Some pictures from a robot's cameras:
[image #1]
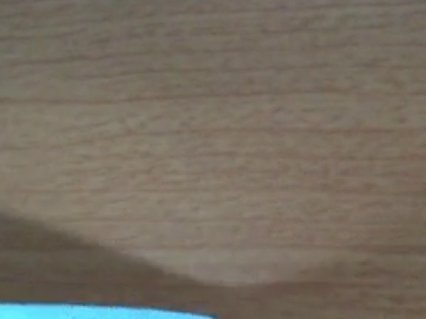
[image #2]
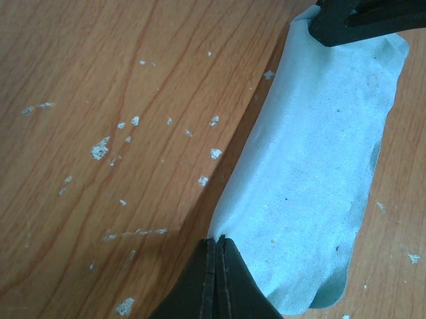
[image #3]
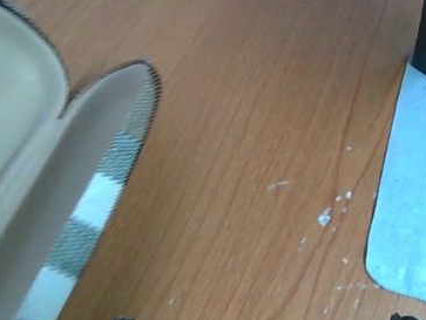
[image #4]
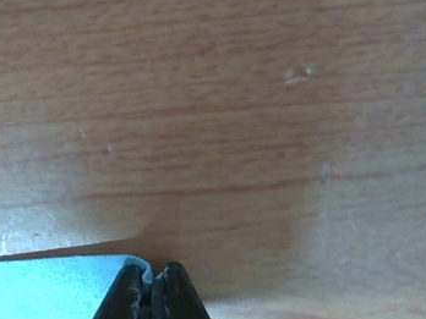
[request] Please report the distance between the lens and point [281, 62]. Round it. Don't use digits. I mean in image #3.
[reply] Twenty-four centimetres
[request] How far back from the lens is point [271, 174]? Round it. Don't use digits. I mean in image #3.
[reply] Twenty-one centimetres
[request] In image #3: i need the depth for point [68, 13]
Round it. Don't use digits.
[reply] Twenty-four centimetres
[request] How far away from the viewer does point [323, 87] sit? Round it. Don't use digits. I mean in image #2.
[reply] Twelve centimetres
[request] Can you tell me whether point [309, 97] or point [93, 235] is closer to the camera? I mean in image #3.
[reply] Point [93, 235]
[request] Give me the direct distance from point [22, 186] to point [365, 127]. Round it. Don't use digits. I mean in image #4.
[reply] Six centimetres
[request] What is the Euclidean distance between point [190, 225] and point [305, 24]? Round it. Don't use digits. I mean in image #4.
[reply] Four centimetres
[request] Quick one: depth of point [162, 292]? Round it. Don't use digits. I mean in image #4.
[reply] Nine centimetres
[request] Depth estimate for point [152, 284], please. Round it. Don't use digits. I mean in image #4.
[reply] Nine centimetres
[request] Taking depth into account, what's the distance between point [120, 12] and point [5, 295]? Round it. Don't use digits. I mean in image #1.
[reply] Six centimetres
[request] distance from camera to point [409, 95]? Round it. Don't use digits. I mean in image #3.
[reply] Twenty-three centimetres
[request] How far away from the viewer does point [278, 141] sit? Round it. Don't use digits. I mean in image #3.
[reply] Twenty-two centimetres
